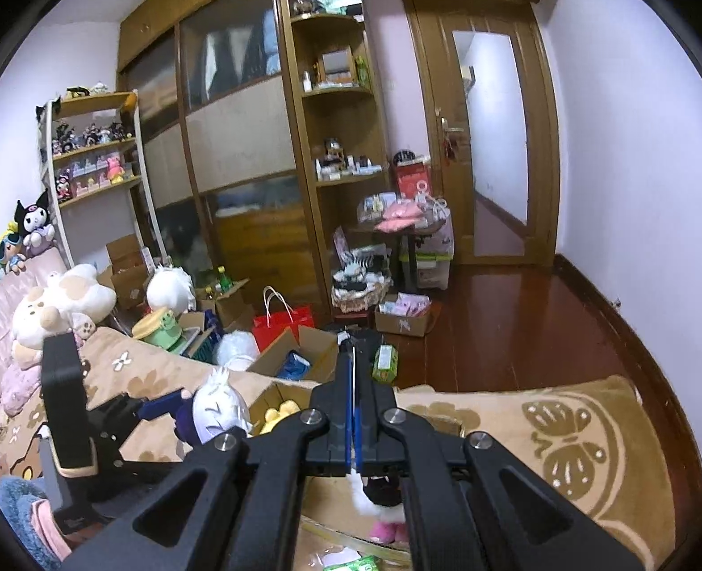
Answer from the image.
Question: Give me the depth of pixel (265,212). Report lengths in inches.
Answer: Estimated at 55.0 in.

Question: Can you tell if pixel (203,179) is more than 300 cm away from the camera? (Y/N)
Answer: N

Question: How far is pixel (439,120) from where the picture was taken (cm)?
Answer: The camera is 141.1 cm from pixel (439,120).

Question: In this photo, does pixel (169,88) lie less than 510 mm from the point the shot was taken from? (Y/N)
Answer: N

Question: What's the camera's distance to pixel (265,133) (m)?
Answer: Around 1.110 m.

